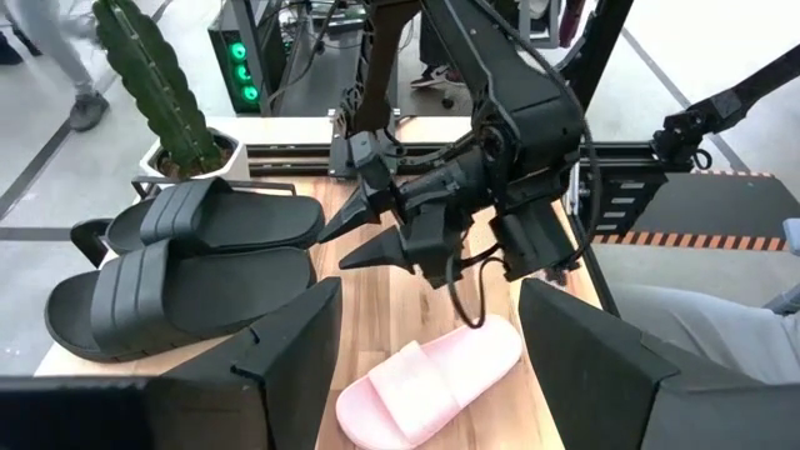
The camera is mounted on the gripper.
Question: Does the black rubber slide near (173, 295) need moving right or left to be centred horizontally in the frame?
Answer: right

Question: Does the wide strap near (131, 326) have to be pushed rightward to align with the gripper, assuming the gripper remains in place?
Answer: yes

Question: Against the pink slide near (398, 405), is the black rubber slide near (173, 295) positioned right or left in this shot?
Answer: left

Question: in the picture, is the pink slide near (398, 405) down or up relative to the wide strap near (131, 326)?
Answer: down

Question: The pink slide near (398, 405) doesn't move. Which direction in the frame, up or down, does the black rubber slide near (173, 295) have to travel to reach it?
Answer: down

